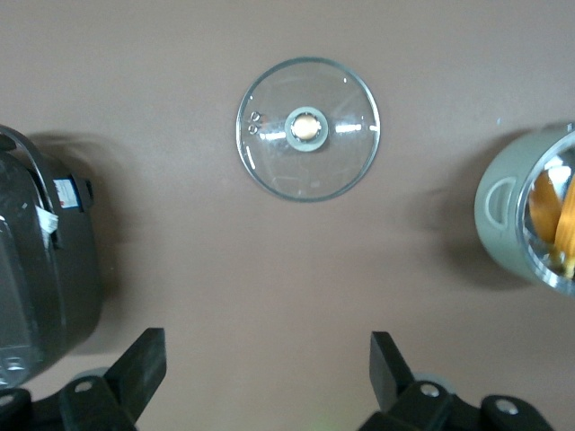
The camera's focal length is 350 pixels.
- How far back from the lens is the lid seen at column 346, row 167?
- I'd estimate 59.6cm.
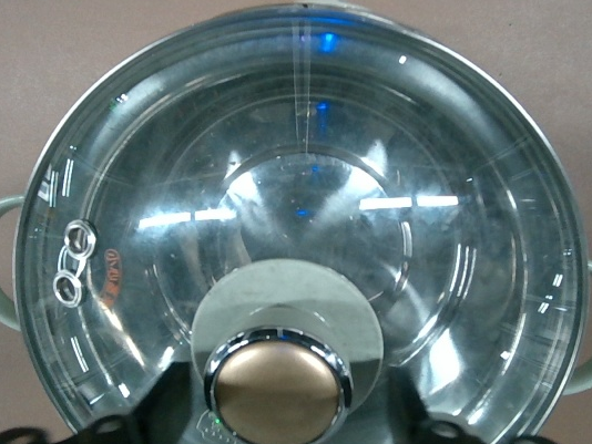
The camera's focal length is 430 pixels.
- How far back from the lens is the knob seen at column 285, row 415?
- I'd estimate 12.7cm.
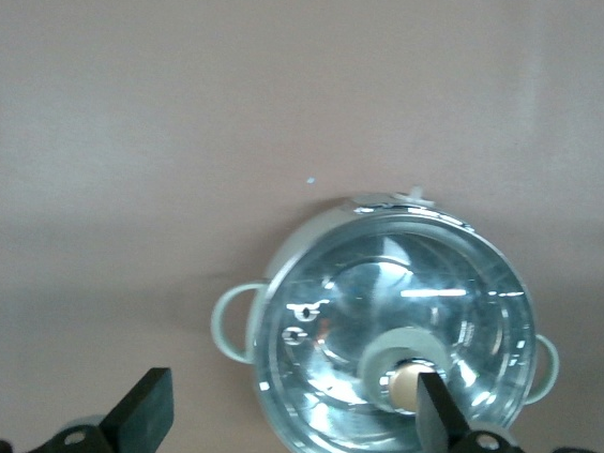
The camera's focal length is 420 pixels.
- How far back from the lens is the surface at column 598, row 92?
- I'd estimate 45.3cm.
